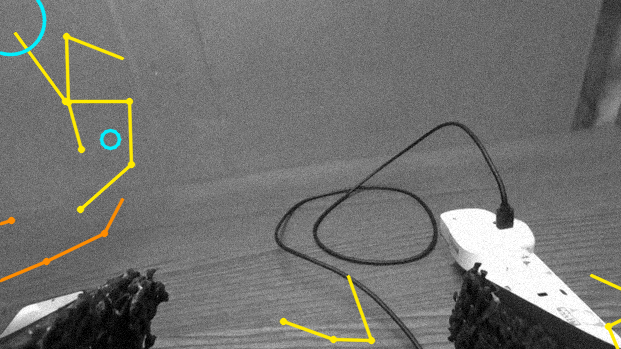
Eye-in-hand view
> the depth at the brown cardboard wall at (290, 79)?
In this image, the depth of the brown cardboard wall at (290, 79) is roughly 57.8 centimeters.
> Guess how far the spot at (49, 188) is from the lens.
The range from the camera to the spot at (49, 188) is 67.3 centimeters.
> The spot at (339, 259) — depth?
The depth at the spot at (339, 259) is 37.5 centimeters.
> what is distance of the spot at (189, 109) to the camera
The distance between the lens and the spot at (189, 109) is 60.1 centimeters.
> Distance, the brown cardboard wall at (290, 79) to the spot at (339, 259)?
The brown cardboard wall at (290, 79) and the spot at (339, 259) are 34.9 centimeters apart.
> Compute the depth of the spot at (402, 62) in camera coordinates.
The spot at (402, 62) sits 56.6 centimeters from the camera.
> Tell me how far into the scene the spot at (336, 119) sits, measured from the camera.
The spot at (336, 119) sits 60.9 centimeters from the camera.
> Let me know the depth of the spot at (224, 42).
The picture puts the spot at (224, 42) at a depth of 55.3 centimeters.
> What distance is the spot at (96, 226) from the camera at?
The depth of the spot at (96, 226) is 54.8 centimeters.
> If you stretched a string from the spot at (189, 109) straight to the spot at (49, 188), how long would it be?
The direct distance between the spot at (189, 109) and the spot at (49, 188) works out to 37.4 centimeters.
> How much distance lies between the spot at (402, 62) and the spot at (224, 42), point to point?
As the crow flies, the spot at (402, 62) to the spot at (224, 42) is 31.9 centimeters.
